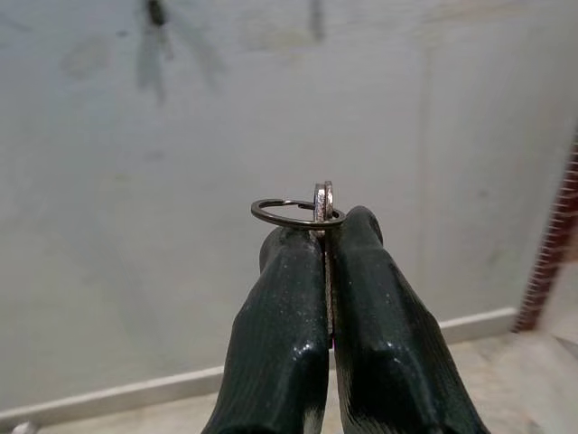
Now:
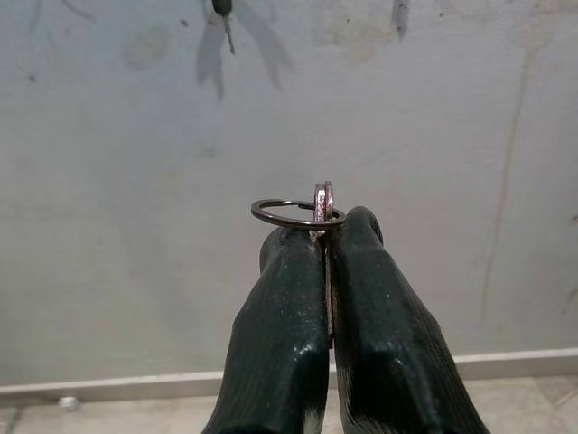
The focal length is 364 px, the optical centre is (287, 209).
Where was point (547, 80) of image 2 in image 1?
[445, 75]
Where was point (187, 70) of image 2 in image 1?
[128, 78]
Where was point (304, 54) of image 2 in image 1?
[237, 59]
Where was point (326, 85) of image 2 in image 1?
[259, 86]
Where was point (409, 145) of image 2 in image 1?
[338, 136]
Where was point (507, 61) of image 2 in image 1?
[410, 60]
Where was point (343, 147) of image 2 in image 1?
[280, 142]
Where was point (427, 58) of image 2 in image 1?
[344, 59]
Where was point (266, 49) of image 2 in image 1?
[202, 56]
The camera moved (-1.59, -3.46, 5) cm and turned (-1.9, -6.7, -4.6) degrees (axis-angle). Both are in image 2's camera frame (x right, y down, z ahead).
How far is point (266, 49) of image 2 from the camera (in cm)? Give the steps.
Same point in image 1: (202, 56)
Lens distortion: small
Without the rotation = (202, 56) rotated by (1.9, 6.7, 4.6) degrees = (258, 40)
Shift in y = 40 - 49 = -9 px, too small to triangulate
Estimated depth ≈ 46.8 cm
